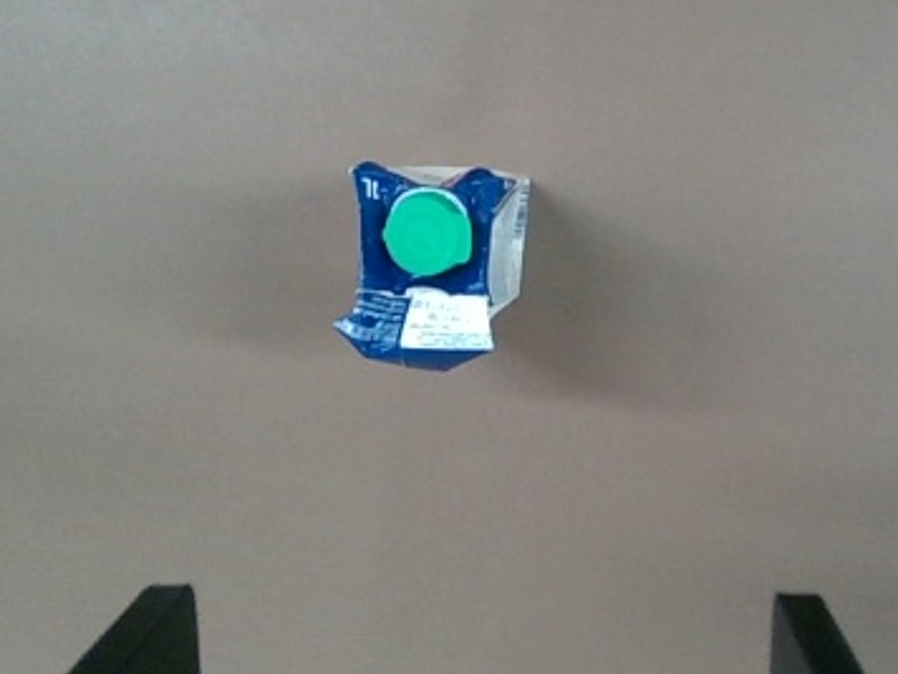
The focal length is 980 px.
how far do I still have to push forward to be even with the green cap
Reply in plain English. Answer: It's 22.0 cm.
Please say if the green cap is on the left or right of the tool. Reply in plain English. Answer: I'd say left.
Point the gripper at the green cap: going by the camera picture, up or down? Reply in plain English. Answer: It's up.
